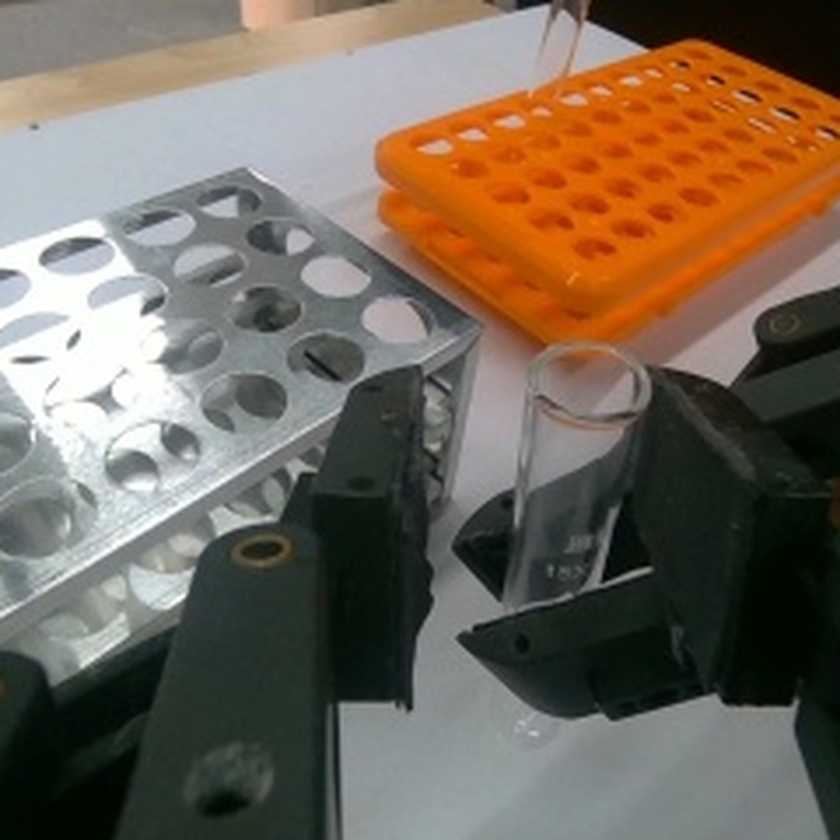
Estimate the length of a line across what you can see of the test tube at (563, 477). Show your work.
True size ≈ 1.6 cm
Edges: (520, 473), (628, 485)
Size in pixels = sqrt((628 - 520)^2 + (485 - 473)^2) = 109 px
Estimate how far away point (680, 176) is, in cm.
31.8
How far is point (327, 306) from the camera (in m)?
0.194
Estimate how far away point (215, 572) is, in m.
0.071
